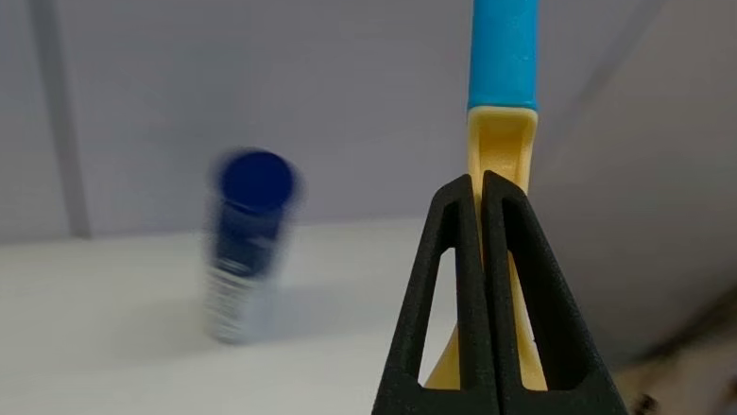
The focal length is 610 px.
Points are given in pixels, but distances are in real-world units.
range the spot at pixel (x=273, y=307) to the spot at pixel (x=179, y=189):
0.126 m
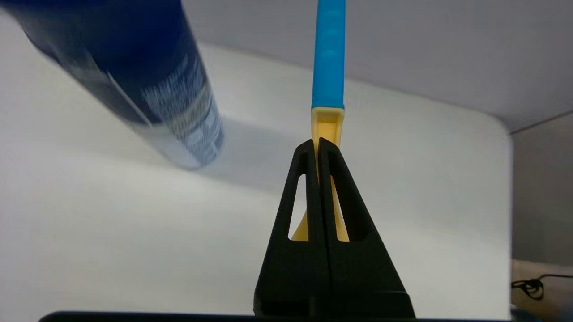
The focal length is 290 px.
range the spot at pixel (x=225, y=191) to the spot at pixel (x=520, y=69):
0.271 m
